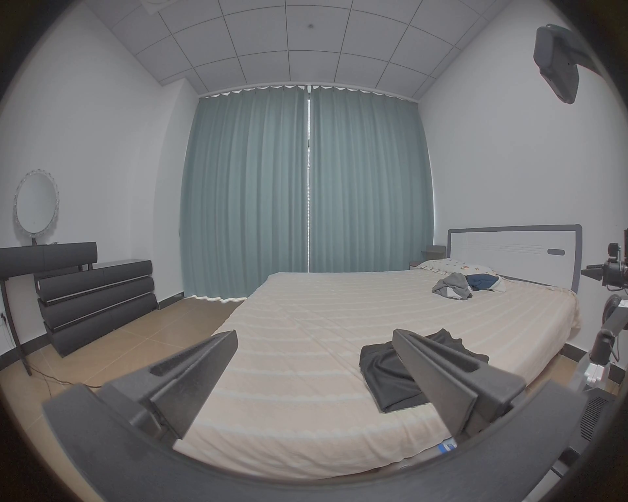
in the picture how much farther away point [181, 179] is than point [325, 281]
Answer in m. Digits only. 0.42
Point [309, 192] — depth in m? Digits only. 1.87
How much distance separates the camera from point [348, 254] in m? Digits only. 1.95
What's the spatial distance between point [325, 281] and point [348, 254] in m? Digits only. 0.74
